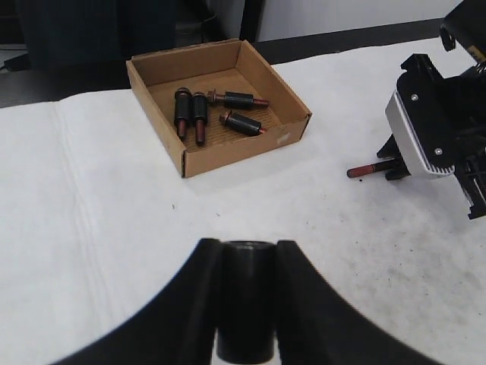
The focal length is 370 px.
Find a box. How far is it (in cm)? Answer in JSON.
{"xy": [243, 148], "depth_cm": 38.4}
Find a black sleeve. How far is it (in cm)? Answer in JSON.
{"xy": [244, 305], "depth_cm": 10.8}
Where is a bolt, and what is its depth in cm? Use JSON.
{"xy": [372, 168], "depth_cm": 41.1}
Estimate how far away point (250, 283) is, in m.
0.109
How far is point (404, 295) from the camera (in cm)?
32.7
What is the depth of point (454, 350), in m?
0.302
